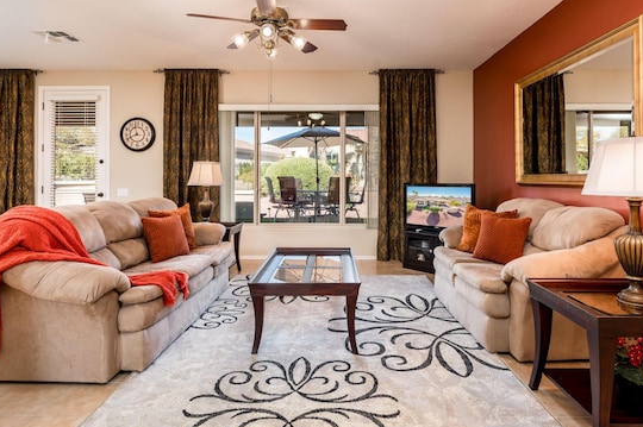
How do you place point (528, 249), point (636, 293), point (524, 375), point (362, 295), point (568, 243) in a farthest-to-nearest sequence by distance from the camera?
point (362, 295) → point (528, 249) → point (568, 243) → point (524, 375) → point (636, 293)

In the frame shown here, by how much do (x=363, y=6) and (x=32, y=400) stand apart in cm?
389

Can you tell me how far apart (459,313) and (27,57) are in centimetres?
605

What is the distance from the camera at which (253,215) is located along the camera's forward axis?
20.1 feet

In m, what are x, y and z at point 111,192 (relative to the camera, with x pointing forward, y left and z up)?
(5.97, 3.08, 0.31)

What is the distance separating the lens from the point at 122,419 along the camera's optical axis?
6.25 feet

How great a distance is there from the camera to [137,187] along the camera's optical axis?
19.5 feet

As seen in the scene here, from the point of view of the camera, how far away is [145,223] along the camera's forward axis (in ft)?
12.1

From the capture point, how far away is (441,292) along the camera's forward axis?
382 cm

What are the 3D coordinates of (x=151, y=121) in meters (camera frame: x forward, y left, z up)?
(5.93, 2.46, 1.33)

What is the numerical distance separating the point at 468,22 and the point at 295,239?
11.6ft

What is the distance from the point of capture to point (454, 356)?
268cm

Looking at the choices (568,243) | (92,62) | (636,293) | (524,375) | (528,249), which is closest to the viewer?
(636,293)

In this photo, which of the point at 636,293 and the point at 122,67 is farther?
the point at 122,67

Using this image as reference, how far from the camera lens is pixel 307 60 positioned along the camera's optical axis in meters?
5.45

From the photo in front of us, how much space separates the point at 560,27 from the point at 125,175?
5578 mm

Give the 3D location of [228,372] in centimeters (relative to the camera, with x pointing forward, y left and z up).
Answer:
(241, 56, -95)

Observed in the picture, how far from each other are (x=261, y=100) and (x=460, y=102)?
287 centimetres

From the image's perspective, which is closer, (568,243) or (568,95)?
(568,243)

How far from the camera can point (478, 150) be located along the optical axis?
5792 millimetres

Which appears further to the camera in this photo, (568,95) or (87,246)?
(568,95)

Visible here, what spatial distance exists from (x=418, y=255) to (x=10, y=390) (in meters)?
4.30

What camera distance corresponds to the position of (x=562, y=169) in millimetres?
3665
